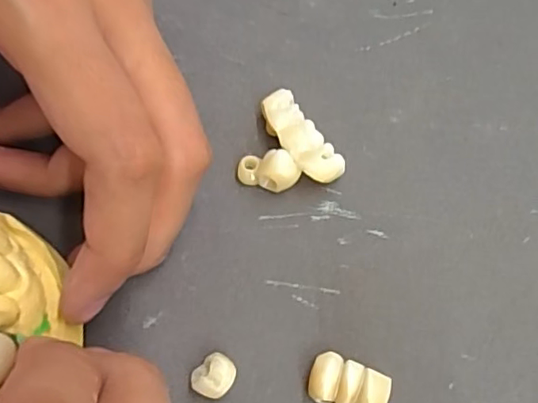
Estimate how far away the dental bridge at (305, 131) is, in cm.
16.3
